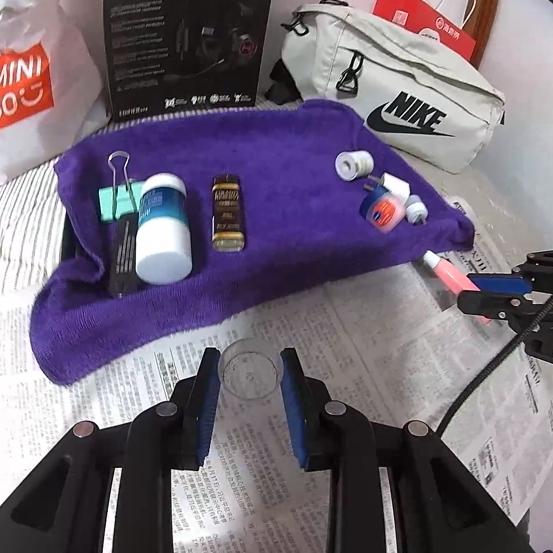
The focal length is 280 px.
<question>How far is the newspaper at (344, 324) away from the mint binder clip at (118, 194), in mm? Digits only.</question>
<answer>198</answer>
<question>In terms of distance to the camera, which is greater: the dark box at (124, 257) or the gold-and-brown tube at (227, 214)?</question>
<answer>gold-and-brown tube</answer>
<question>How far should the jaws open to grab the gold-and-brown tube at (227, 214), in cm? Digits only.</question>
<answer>2.4</answer>
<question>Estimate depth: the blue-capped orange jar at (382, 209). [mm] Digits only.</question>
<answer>211</answer>
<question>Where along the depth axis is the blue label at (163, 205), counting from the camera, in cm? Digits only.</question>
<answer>17.0</answer>
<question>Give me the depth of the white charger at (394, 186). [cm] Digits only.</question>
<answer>22.8</answer>
